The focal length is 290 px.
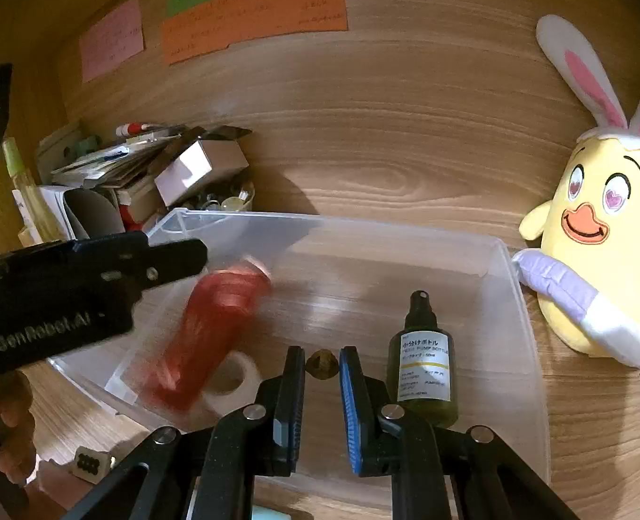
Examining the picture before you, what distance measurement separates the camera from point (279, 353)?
203mm

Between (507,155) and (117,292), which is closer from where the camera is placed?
(117,292)

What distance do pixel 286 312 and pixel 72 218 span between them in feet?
0.748

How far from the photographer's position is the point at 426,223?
0.294 metres

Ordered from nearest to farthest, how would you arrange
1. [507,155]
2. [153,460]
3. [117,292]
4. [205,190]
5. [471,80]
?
[153,460]
[117,292]
[471,80]
[507,155]
[205,190]

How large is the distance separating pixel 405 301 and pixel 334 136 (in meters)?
0.169

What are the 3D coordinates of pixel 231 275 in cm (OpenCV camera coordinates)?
(-6.8, 1.1, 21.8)

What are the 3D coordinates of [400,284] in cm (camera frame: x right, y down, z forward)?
(6.2, 1.8, 21.6)

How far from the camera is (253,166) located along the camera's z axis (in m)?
0.311

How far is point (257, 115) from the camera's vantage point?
27.4 cm

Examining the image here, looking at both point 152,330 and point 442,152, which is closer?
point 152,330

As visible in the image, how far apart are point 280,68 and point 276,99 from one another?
0.034 m

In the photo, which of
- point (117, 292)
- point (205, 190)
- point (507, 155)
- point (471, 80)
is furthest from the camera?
point (205, 190)

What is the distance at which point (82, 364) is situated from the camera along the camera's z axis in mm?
134

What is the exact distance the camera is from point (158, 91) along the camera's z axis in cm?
27.3

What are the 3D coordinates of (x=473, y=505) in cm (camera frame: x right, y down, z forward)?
(3.6, 5.6, 4.2)

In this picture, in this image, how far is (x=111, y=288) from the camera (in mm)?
70

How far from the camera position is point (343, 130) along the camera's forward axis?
262 millimetres

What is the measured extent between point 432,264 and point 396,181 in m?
0.116

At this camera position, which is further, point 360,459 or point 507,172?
point 507,172

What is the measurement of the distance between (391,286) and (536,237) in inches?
6.49

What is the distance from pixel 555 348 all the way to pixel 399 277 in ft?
0.501

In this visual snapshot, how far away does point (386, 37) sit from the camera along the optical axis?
0.195 meters
